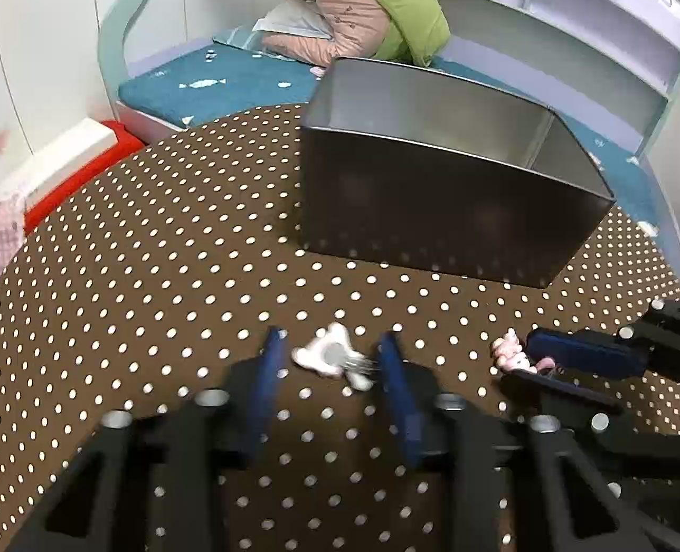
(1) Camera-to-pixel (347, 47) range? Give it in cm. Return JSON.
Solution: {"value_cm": 90.3}
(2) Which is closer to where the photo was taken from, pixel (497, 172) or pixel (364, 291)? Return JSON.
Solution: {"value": "pixel (497, 172)"}
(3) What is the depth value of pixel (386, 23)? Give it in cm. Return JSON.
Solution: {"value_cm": 84.8}
